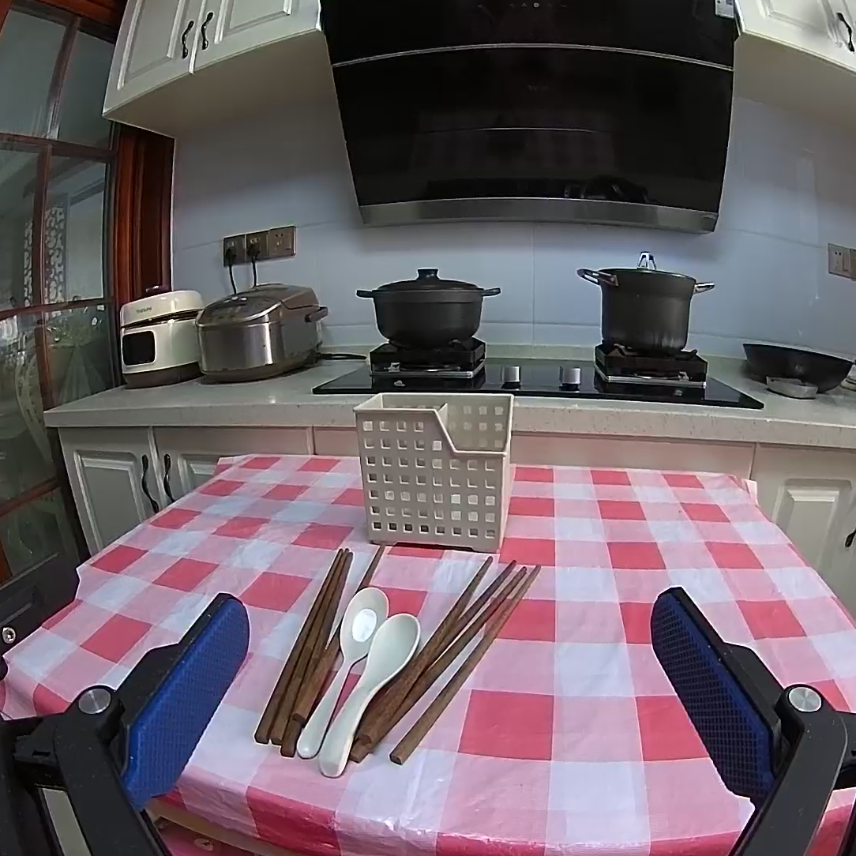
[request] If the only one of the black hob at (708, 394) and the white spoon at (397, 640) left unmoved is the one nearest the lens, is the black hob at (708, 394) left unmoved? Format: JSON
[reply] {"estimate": "no"}
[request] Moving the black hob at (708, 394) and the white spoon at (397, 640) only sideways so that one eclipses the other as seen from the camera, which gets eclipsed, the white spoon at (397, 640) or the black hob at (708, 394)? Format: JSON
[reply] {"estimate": "the black hob"}
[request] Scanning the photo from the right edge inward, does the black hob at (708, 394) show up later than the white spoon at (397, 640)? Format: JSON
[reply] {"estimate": "no"}
